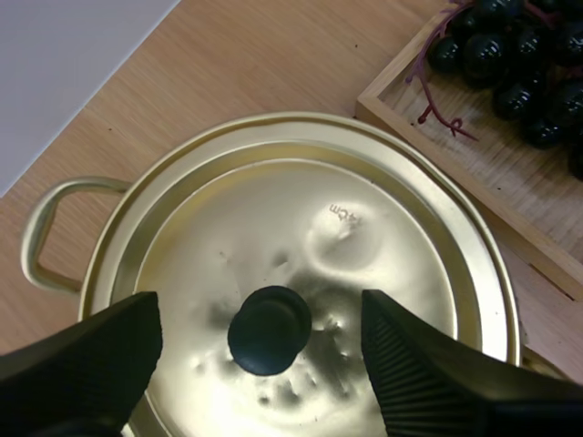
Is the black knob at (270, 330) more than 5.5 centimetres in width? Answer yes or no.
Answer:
No.
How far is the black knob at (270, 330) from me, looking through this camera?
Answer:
11.1 centimetres.
